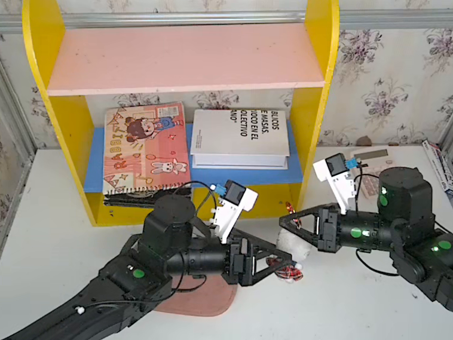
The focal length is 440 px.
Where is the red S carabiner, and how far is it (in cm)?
(290, 274), 69.2 cm
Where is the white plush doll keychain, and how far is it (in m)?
(300, 250), 0.696 m
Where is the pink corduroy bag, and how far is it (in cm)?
(201, 294), 90.8 cm
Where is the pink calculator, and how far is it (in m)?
(370, 184), 1.131 m
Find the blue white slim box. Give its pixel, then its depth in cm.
(441, 163), 119.9 cm
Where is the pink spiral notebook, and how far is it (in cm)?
(146, 149), 102.1 cm
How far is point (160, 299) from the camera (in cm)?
59.5
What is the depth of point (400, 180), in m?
0.594
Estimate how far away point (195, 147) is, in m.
0.973
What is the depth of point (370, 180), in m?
1.142
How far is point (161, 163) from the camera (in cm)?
99.1
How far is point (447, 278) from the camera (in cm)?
53.6
